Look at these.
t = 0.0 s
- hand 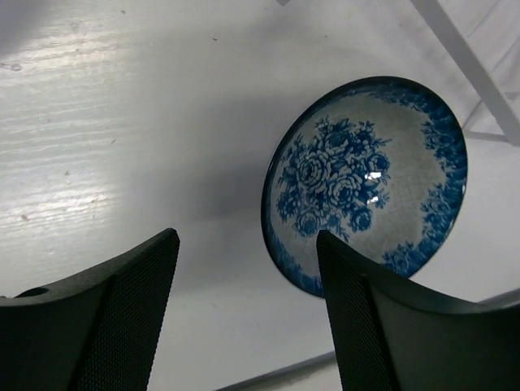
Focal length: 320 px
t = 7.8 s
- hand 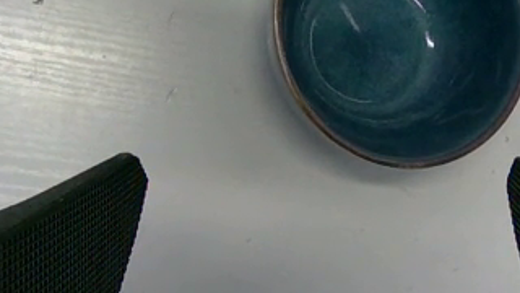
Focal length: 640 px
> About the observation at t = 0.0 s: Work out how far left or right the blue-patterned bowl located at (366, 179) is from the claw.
right by 0.075 m
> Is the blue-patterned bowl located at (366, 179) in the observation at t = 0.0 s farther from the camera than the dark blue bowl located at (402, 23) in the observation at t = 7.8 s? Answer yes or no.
no
